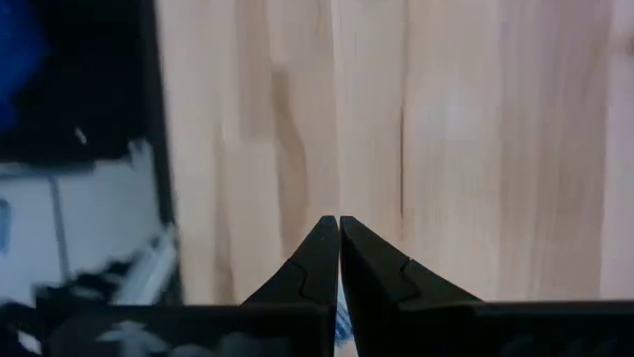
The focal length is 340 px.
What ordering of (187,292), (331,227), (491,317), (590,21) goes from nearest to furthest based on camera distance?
1. (491,317)
2. (331,227)
3. (590,21)
4. (187,292)

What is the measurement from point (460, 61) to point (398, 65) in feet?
0.11

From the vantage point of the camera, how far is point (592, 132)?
0.16 metres

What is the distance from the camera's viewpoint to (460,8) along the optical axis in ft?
0.57

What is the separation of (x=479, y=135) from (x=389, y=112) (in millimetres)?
50

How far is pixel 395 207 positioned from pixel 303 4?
136mm

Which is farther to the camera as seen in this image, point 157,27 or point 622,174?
point 157,27

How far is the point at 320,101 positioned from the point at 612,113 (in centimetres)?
14.6

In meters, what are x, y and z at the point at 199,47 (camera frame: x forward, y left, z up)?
(0.245, 0.085, 0.094)

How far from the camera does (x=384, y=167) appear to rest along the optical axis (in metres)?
0.20

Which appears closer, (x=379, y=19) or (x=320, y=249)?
(x=320, y=249)

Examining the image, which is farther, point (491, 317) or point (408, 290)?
point (408, 290)

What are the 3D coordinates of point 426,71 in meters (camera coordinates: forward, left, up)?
(0.186, -0.059, 0.058)

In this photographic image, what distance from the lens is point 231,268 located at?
260mm

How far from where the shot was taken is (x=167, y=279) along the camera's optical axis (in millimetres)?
273

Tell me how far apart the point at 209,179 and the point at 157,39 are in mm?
115

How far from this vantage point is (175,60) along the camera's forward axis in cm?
25.5

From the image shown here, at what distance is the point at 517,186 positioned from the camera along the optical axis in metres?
0.17

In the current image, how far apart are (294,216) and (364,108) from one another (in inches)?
3.33

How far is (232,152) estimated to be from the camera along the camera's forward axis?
9.64 inches

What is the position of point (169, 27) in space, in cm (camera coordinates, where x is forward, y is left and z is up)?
(25.3, 11.1, 11.3)

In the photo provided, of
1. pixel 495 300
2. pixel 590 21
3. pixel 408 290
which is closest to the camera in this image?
pixel 408 290

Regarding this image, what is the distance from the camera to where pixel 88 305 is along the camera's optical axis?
342 millimetres
